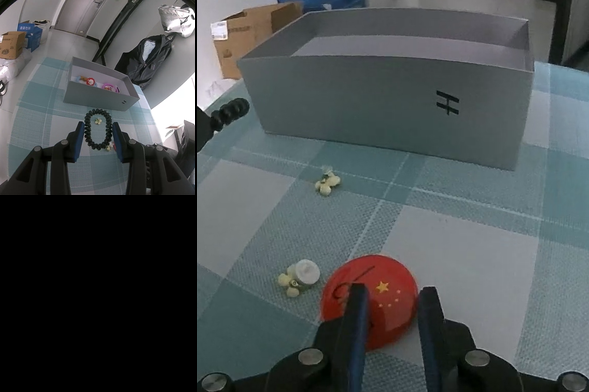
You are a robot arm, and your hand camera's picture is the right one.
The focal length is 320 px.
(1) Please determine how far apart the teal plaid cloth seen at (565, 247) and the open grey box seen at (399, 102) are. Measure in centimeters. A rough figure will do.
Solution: 11 cm.
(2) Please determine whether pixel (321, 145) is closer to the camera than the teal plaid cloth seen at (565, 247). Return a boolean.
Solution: False
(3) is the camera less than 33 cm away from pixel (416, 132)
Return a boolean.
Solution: True
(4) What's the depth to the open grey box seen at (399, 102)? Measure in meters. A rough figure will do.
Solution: 0.17 m.
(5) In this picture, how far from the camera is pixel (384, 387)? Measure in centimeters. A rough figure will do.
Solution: 11 cm.
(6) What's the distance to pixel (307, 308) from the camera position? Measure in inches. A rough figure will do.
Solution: 5 in.
